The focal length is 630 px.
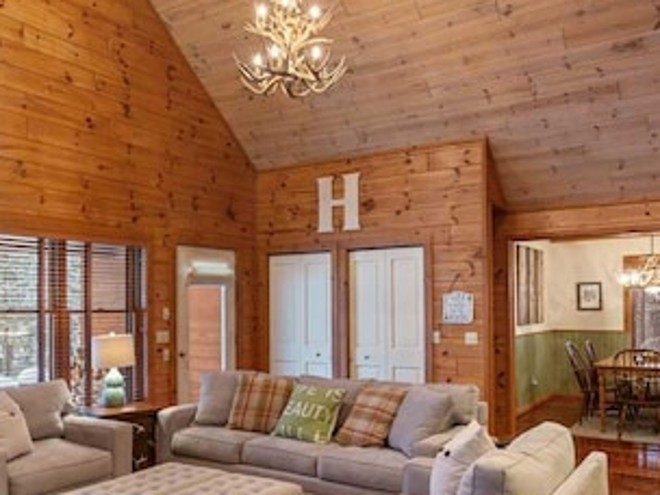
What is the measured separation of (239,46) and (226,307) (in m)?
2.75

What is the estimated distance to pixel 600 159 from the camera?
235 inches

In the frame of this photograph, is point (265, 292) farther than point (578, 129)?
Yes

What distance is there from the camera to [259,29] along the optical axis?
368cm

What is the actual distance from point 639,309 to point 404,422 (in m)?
6.70

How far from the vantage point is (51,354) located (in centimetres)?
522

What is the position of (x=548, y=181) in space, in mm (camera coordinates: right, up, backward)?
(2160, 637, -6399)

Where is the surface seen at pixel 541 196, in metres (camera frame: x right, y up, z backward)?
(2.16, 0.50, -6.59)

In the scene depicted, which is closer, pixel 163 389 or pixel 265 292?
pixel 163 389

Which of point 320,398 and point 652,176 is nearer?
point 320,398

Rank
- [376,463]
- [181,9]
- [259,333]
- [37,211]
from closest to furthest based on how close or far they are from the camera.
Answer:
[376,463] → [37,211] → [181,9] → [259,333]

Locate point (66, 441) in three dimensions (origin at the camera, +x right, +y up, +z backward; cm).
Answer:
(-187, -138, -437)

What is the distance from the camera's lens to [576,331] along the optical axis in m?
9.85

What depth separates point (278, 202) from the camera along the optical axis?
7430 millimetres

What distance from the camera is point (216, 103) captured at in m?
6.97

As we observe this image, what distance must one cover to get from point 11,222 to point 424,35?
369cm

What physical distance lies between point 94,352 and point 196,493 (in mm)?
2545

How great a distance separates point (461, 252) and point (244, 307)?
8.54 feet

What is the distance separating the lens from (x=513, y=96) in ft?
18.7

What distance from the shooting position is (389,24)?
18.1ft

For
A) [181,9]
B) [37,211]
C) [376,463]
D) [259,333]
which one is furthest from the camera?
[259,333]

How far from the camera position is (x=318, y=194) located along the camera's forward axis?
7.14 m

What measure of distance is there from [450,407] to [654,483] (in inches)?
89.7
